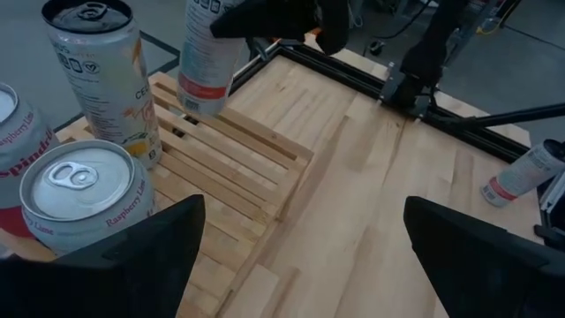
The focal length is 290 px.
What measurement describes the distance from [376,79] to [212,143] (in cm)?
60.7

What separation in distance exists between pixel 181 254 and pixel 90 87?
7.39 inches

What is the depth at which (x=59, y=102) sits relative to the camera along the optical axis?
1647mm

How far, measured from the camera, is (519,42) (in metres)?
3.42

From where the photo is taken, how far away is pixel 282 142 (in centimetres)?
36.8

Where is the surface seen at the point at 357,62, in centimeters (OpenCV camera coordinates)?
(22.1, -29.8, 85.3)

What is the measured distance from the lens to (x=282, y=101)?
68.7cm

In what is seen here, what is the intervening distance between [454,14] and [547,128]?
240.8 centimetres

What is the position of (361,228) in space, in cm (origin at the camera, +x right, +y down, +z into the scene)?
(13.8, 11.9, 51.0)

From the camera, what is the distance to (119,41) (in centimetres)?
19.6

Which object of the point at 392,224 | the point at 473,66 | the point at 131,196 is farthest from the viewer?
the point at 473,66

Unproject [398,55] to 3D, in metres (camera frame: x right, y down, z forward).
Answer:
(1.083, -1.009, 2.692)

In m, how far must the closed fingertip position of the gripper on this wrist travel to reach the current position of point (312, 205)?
0.42

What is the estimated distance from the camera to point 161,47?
2.15m

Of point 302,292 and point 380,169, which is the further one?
point 380,169

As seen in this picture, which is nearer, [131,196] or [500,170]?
[131,196]

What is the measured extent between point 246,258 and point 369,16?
11.493 ft

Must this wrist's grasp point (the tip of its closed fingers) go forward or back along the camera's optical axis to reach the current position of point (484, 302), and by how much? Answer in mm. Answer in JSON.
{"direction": "back", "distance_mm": 39}

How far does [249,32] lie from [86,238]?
19.7cm

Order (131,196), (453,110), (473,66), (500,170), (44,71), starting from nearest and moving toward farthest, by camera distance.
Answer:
(131,196), (500,170), (453,110), (44,71), (473,66)

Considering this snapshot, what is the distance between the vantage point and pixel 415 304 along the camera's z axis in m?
0.44

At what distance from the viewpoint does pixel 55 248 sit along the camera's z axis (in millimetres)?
158

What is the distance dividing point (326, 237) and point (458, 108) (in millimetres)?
594

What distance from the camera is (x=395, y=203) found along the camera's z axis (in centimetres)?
55.9

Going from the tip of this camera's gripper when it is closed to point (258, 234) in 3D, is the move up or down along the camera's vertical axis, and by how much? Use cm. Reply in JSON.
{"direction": "down", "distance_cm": 5.4}

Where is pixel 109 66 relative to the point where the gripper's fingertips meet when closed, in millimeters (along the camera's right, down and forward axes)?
(-136, -87, 94)

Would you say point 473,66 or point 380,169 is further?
point 473,66
